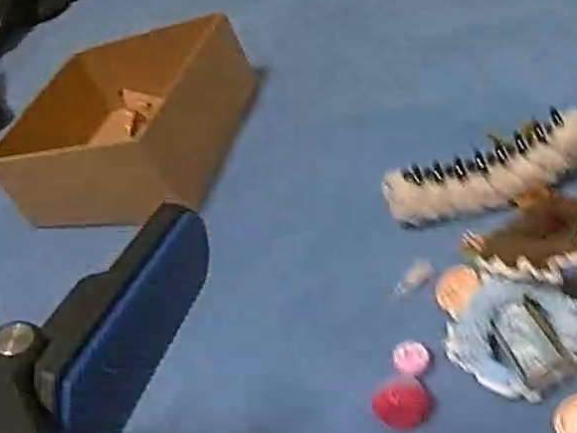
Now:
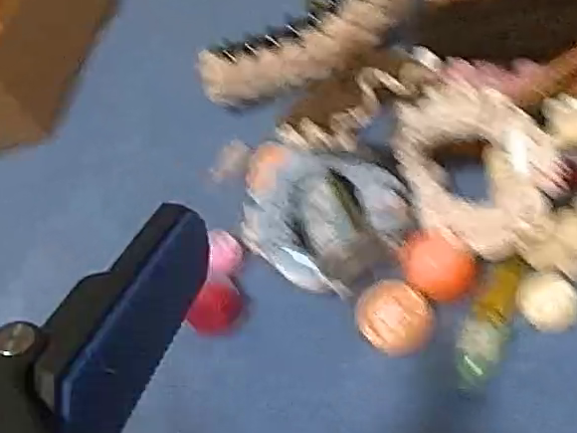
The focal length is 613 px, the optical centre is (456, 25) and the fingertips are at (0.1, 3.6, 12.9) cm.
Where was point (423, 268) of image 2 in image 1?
out of view
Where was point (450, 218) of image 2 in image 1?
out of view
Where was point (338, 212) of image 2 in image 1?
[537, 334]
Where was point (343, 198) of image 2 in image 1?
[539, 321]
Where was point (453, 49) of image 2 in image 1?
out of view
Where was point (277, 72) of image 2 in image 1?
[459, 199]
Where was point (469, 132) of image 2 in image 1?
out of view
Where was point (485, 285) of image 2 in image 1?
out of view
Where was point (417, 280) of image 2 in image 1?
out of view
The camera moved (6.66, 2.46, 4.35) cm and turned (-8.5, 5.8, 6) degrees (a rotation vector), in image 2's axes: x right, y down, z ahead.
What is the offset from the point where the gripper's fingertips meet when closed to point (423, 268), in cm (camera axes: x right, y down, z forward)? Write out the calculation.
Match in image 1: out of view, so can't triangulate
Depth ≈ 19.4 cm
Right of the camera ≈ -1.1 cm
Down from the camera ≈ 8.1 cm
From the fingertips = (right, down, depth) - fingertips = (-1.1, 8.1, 19.4) - (0.1, 3.6, 12.9) = (-1.2, 4.5, 6.5) cm
Would the fingertips close on that exact spot? no
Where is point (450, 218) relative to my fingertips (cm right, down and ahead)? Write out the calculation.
Match in image 1: out of view, so can't triangulate
Depth ≈ 20.2 cm
Right of the camera ≈ -0.2 cm
Down from the camera ≈ 6.6 cm
From the fingertips = (right, down, depth) - fingertips = (-0.2, 6.6, 20.2) - (0.1, 3.6, 12.9) = (-0.3, 3.0, 7.3) cm
Would the fingertips close on that exact spot? no
